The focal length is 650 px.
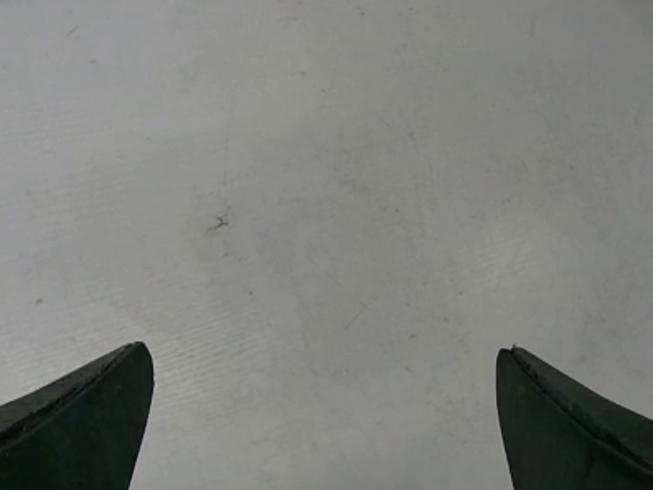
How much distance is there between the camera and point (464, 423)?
0.38m

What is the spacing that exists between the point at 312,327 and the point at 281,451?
0.07 m

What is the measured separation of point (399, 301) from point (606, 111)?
0.22 m

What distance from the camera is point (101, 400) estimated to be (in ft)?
0.39

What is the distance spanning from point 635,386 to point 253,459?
248mm

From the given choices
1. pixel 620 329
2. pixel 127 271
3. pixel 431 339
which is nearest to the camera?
pixel 127 271

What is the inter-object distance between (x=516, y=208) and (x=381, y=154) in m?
0.10

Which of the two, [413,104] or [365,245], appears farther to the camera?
[413,104]

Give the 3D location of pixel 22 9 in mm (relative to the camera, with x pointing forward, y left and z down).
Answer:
(398, 181, -140)

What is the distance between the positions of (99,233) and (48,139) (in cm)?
6.3

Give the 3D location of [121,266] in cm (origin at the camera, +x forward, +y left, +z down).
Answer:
(36.5, 11.4, 1.2)

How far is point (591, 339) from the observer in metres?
0.41

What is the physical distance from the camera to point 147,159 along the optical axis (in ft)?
1.27

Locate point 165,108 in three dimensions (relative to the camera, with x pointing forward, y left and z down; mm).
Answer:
(397, 96, -82)

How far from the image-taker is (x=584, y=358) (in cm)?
40.5

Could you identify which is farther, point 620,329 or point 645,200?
point 645,200

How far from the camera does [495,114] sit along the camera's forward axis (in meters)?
0.44

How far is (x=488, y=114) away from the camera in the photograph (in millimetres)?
443

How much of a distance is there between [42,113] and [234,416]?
0.21 m

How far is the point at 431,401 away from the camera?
0.38 m

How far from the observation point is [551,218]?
1.409 ft

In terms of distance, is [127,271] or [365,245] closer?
[127,271]

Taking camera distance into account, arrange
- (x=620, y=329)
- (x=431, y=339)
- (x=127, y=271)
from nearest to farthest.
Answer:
(x=127, y=271)
(x=431, y=339)
(x=620, y=329)
